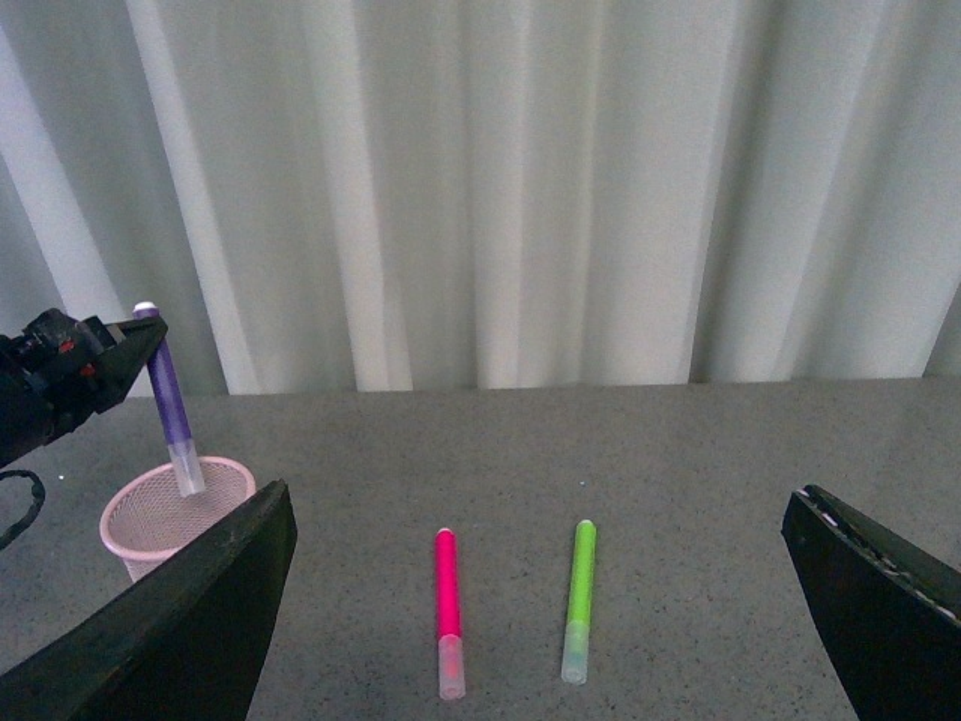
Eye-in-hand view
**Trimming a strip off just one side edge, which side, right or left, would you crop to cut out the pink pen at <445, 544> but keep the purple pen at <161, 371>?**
right

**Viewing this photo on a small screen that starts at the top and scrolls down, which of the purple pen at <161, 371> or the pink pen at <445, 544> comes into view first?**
the purple pen

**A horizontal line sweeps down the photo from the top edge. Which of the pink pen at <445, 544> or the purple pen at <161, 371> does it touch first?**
the purple pen

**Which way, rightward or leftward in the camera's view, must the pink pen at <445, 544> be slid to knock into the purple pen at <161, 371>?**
leftward

